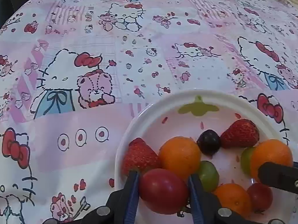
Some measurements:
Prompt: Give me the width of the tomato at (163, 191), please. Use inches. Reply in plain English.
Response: The breadth of the tomato at (163, 191) is about 1.3 in.

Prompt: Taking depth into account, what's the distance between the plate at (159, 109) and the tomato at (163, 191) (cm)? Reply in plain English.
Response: The 3D distance between the plate at (159, 109) and the tomato at (163, 191) comes to 10.9 cm.

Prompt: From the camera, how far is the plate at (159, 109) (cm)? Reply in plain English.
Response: The estimated depth of the plate at (159, 109) from the camera is 19.3 cm.

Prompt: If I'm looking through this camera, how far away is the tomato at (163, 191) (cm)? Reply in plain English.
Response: The estimated depth of the tomato at (163, 191) from the camera is 10.3 cm.

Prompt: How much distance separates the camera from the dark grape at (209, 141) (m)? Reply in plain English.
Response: Seen from the camera, the dark grape at (209, 141) lies at a depth of 0.189 m.

